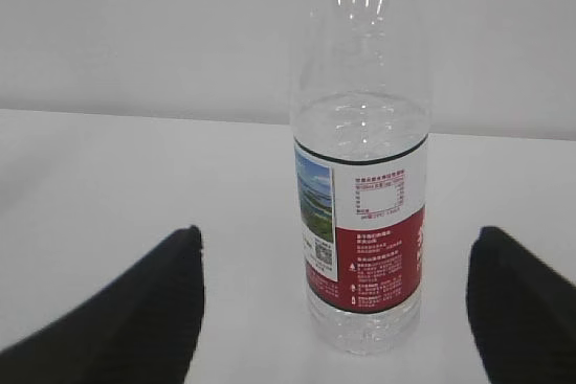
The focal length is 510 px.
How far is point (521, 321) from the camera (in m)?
0.089
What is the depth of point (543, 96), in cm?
44.7
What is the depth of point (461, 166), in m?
0.425
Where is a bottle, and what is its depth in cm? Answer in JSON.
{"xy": [361, 78], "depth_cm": 20.0}
